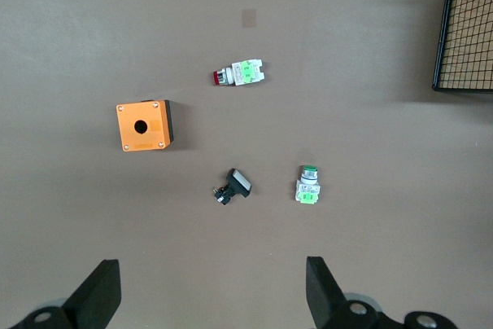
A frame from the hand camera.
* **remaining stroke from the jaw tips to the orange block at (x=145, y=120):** 0.346 metres
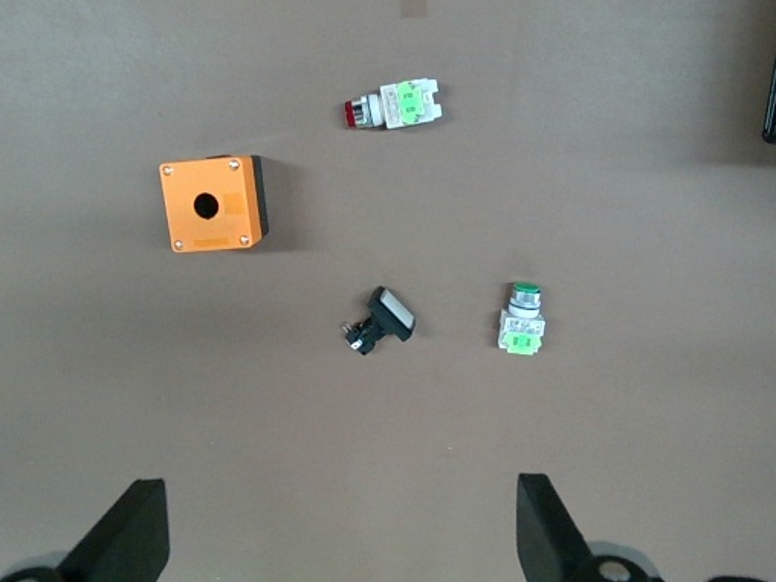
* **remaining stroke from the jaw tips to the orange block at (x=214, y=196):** 0.353 metres
